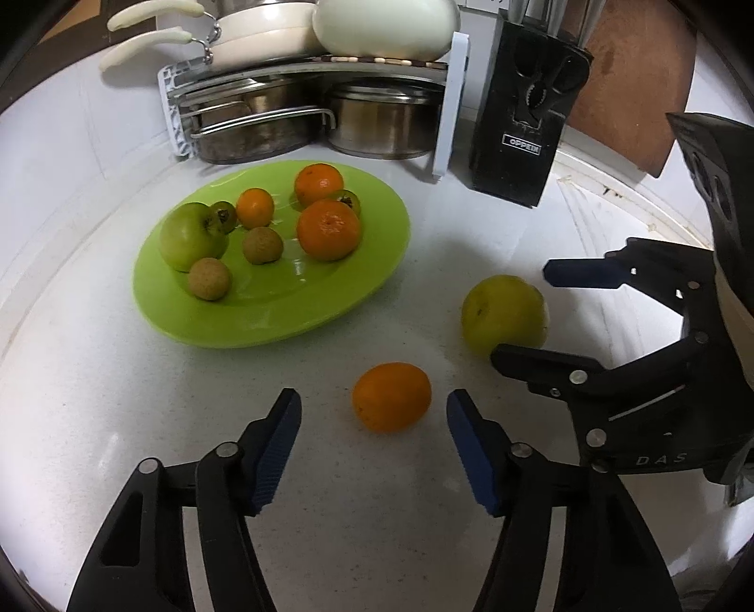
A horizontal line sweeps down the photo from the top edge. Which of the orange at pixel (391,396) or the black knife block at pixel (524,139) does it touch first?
the black knife block
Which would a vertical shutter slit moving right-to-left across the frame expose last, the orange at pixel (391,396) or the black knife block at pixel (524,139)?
the orange
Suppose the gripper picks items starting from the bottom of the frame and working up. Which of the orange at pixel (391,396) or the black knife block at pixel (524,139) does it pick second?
the black knife block
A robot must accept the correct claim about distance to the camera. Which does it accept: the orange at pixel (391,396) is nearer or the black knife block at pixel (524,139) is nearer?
the orange is nearer
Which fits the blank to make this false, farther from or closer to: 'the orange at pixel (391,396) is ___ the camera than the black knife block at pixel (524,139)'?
farther from
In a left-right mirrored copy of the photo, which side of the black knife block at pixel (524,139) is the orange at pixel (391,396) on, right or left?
right
